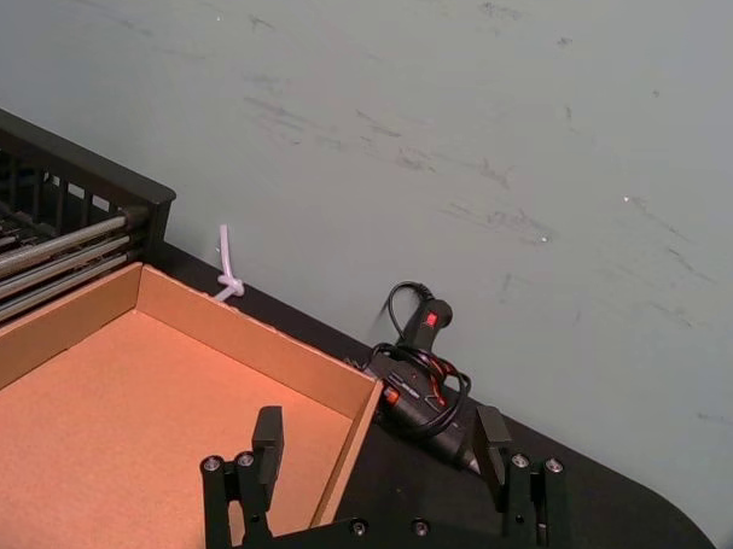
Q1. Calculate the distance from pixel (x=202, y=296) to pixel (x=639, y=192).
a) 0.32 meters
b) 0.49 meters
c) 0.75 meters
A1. a) 0.32 meters

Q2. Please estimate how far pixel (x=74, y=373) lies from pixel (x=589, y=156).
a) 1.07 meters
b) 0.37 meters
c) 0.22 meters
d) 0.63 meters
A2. b) 0.37 meters

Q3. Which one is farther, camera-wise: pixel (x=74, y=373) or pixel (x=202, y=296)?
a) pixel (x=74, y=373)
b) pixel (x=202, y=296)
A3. b) pixel (x=202, y=296)

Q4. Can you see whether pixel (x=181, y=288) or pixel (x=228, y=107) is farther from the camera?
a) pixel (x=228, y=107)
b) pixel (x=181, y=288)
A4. a) pixel (x=228, y=107)

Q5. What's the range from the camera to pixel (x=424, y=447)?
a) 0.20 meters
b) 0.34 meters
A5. b) 0.34 meters

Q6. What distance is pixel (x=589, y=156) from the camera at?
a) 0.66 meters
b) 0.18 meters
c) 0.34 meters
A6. c) 0.34 meters

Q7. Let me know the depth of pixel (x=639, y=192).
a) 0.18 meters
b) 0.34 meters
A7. b) 0.34 meters

